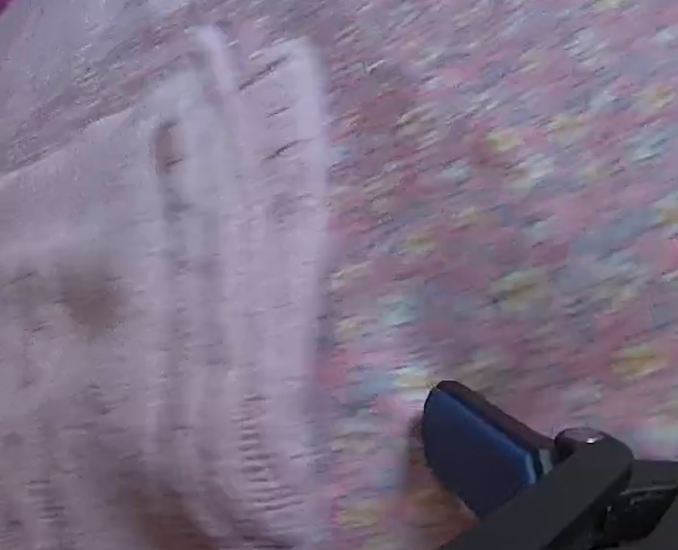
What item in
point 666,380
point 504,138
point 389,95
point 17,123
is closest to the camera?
point 666,380

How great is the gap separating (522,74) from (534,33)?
0.016 metres

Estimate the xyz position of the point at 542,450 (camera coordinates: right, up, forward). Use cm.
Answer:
(2.9, -2.4, 9.5)

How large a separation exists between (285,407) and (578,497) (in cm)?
8.8

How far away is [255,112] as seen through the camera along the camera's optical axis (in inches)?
9.94

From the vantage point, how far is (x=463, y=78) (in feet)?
0.644

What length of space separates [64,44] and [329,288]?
1.452ft

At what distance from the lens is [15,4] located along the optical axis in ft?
2.991

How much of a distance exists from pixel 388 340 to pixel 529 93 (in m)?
0.073

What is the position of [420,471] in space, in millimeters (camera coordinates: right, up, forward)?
(15, -35, 126)

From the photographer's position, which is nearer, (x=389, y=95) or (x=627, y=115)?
(x=627, y=115)

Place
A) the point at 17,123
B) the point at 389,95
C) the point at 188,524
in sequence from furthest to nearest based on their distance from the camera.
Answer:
1. the point at 17,123
2. the point at 389,95
3. the point at 188,524

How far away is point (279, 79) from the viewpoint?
0.839 ft

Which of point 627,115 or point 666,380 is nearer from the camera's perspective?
point 666,380

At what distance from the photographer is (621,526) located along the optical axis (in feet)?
0.285

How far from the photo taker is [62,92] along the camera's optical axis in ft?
1.384

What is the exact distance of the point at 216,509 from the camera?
0.142 metres

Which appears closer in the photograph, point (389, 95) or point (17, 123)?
point (389, 95)

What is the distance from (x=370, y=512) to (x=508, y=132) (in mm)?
98

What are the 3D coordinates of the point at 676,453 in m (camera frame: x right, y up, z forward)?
(0.057, -0.030, 0.109)

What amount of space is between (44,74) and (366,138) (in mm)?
385

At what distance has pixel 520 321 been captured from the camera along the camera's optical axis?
0.469 ft

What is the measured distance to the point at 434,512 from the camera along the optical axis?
0.392ft
